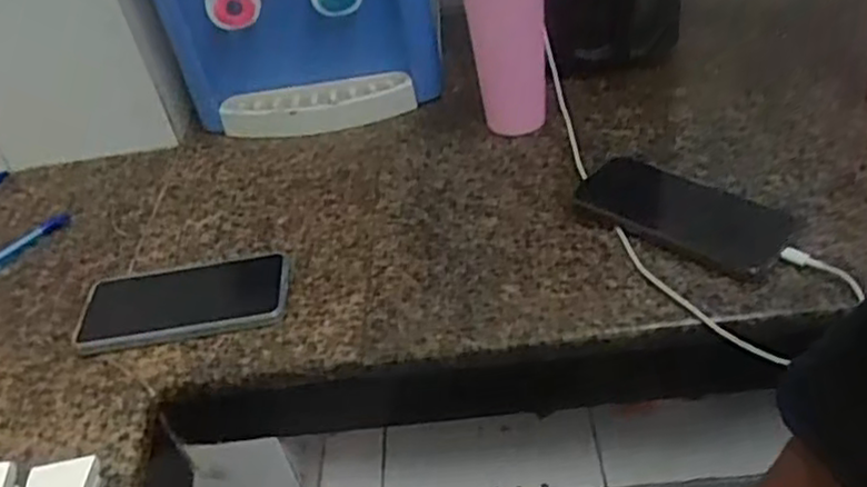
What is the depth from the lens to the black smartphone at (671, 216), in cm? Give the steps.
Opposite edges: (580, 182), (780, 252)
Physical size across the line of sight ≈ 17.3 cm
Apparent size = √((780 - 580)² + (252 - 182)²) = 212 px
Focal length ≈ 780 px
Distance = focal length · physical size / apparent size = 780 · 17.3 / 212 = 63.7 cm
